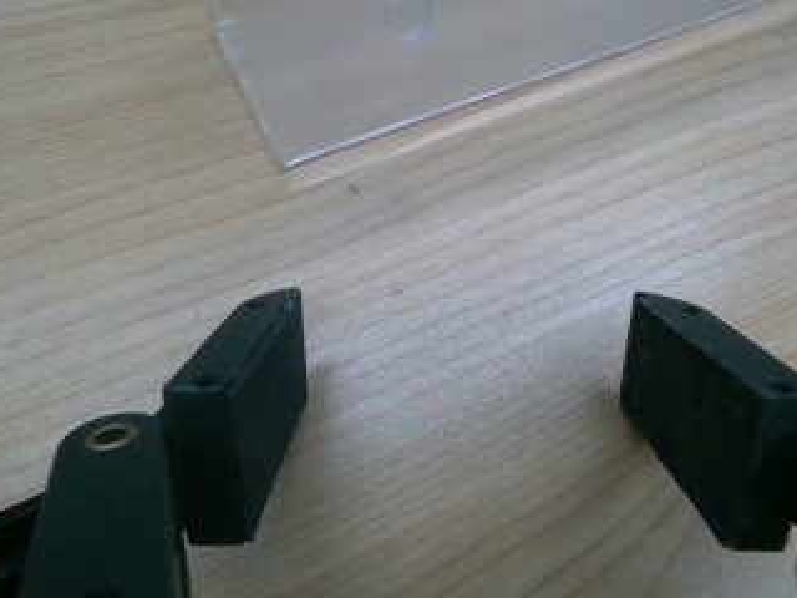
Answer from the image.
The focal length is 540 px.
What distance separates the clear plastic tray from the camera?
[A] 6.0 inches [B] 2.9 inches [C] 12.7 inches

A

